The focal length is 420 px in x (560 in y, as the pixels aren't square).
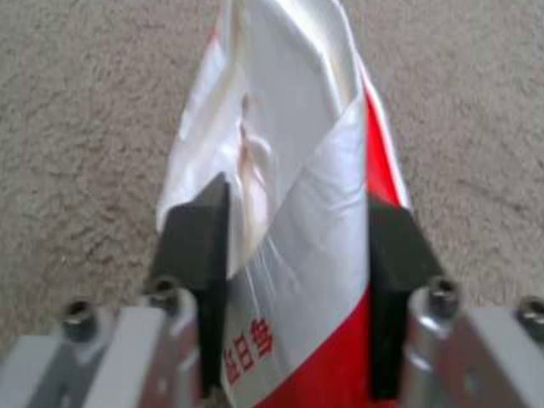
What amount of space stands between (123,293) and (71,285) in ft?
0.06

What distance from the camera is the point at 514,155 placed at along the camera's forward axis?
0.671 feet

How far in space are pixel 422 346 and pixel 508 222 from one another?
126 millimetres

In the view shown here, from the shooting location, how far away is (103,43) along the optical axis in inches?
7.64

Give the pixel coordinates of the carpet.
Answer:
(6,70)

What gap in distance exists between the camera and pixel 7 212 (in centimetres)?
15.1

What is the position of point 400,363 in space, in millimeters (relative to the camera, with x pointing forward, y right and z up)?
(94, 29, -27)

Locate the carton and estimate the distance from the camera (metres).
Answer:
(301,240), 0.105 metres

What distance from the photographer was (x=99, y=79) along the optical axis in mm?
185

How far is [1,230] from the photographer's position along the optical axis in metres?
0.15

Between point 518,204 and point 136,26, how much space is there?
0.19 meters

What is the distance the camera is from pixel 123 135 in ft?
0.57

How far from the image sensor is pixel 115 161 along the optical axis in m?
0.17

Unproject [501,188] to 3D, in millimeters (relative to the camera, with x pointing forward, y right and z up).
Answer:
(195, 104, 5)

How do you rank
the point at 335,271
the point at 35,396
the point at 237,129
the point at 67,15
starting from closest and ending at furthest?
the point at 35,396 < the point at 335,271 < the point at 237,129 < the point at 67,15

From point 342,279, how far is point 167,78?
0.13m

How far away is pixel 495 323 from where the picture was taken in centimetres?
7.4

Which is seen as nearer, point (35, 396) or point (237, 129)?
point (35, 396)

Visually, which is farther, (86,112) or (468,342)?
(86,112)
